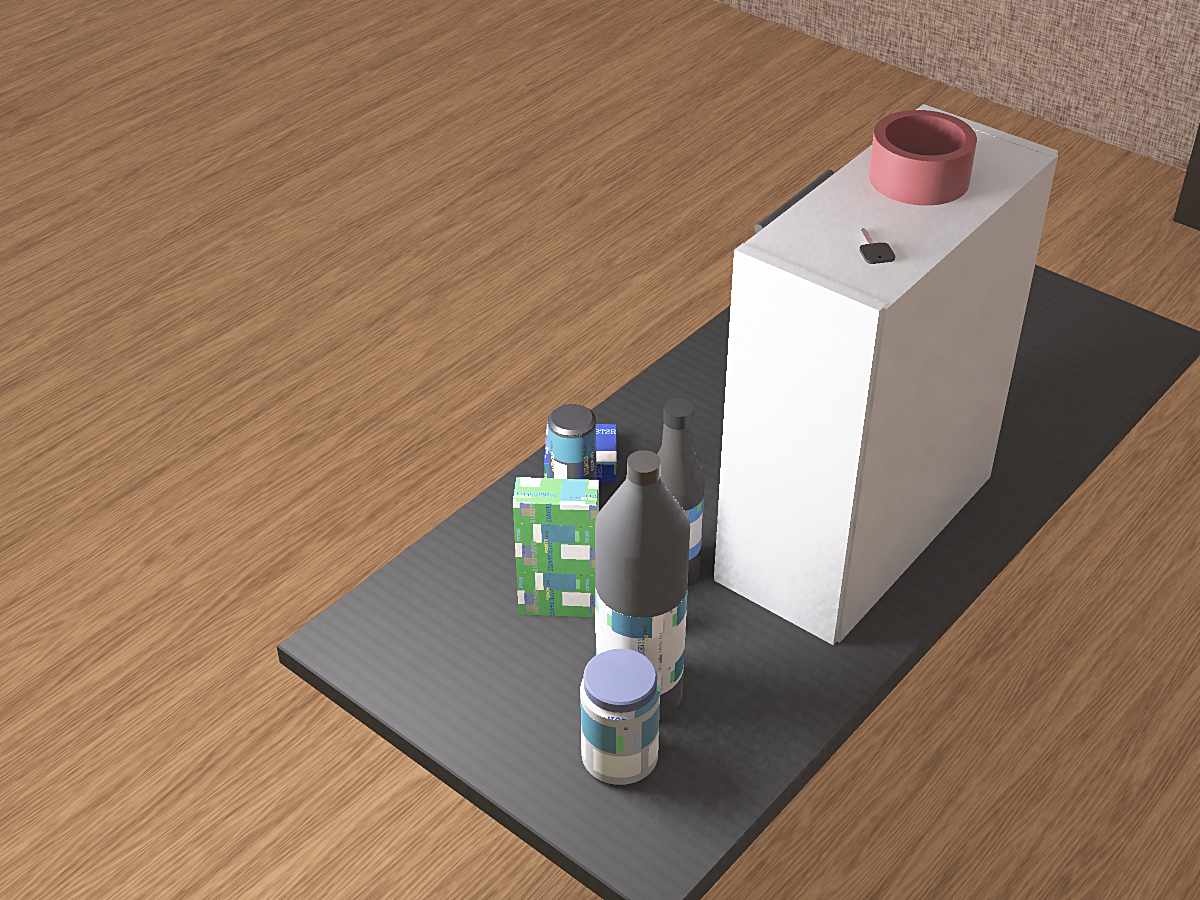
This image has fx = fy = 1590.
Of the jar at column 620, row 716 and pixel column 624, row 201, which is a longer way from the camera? pixel column 624, row 201
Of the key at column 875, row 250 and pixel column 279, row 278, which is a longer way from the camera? pixel column 279, row 278
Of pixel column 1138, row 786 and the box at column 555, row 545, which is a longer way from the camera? pixel column 1138, row 786
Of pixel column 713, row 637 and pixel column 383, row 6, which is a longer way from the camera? pixel column 383, row 6
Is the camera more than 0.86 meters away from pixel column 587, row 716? yep
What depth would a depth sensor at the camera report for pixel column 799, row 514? ~1.59 meters
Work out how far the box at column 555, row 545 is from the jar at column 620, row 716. ~0.23 meters
